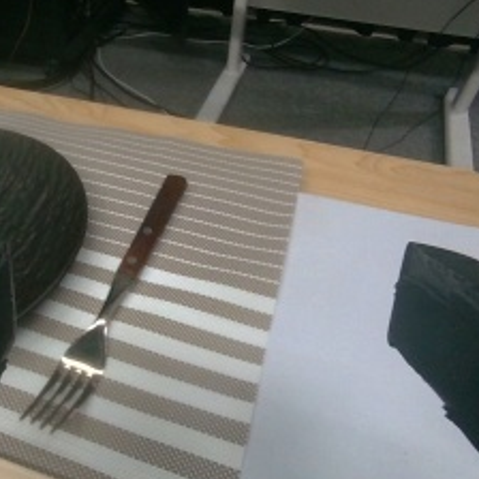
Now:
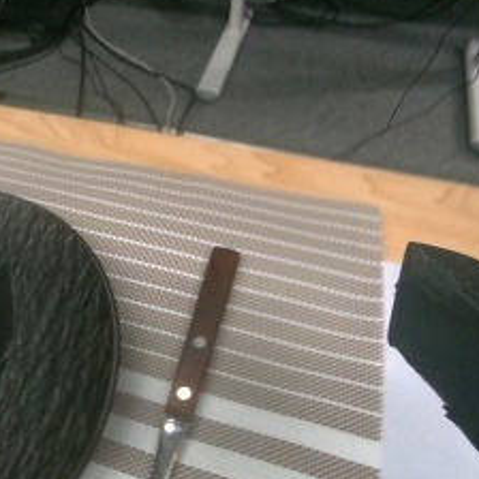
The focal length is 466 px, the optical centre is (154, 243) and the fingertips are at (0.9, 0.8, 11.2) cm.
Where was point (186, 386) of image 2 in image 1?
[133, 256]
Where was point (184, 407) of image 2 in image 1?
[130, 270]
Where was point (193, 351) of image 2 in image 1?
[142, 237]
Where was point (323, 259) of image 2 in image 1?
[252, 189]
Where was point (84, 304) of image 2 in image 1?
[63, 201]
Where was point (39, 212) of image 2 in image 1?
[35, 144]
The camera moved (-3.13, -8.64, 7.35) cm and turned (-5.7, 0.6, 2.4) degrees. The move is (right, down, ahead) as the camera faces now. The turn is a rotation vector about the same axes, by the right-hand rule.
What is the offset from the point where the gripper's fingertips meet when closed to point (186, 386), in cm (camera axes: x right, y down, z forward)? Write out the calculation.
Same point in image 1: (133, 256)
Lens distortion: small
Corrected for the turn = (133, 256) rotated by (5.7, -0.6, -2.4) degrees = (128, 211)
Disparity in y = 211 - 386 = -175 px
Pixels from centre = 211 - 243 = -32 px
Depth = (focal length * move down - pixels from centre * move ahead) / disparity = (466 * (-8.64) - (-32) * 7.35) / (-175) = (-4026.24 - (-235.2)) / (-175) = -3791.04 / (-175) = 21.7 cm
Right of the camera = (x - centre x) * depth / focal length = (186 - 154) * 21.7 / 466 = 1.5 cm
Down from the camera = (y - centre y) * depth / focal length = (386 - 243) * 21.7 / 466 = 6.7 cm
From the fingertips = (right, down, depth) - fingertips = (1.5, 6.7, 21.7) - (0.9, 0.8, 11.2) = (0.6, 5.9, 10.5) cm
Is that point where the fingertips would close? no
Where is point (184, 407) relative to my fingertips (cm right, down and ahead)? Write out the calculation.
Same point in image 1: (130, 270)
Lens distortion: small
Corrected for the turn = (130, 270) rotated by (5.7, -0.6, -2.4) degrees = (125, 225)
Disparity in y = 225 - 407 = -182 px
Pixels from centre = 225 - 243 = -18 px
Depth = (focal length * move down - pixels from centre * move ahead) / disparity = (466 * (-8.64) - (-18) * 7.35) / (-182) = (-4026.24 - (-132.3)) / (-182) = -3893.94 / (-182) = 21.4 cm
Right of the camera = (x - centre x) * depth / focal length = (184 - 154) * 21.4 / 466 = 1.4 cm
Down from the camera = (y - centre y) * depth / focal length = (407 - 243) * 21.4 / 466 = 7.5 cm
From the fingertips = (right, down, depth) - fingertips = (1.4, 7.5, 21.4) - (0.9, 0.8, 11.2) = (0.5, 6.7, 10.2) cm
Is that point where the fingertips would close? no
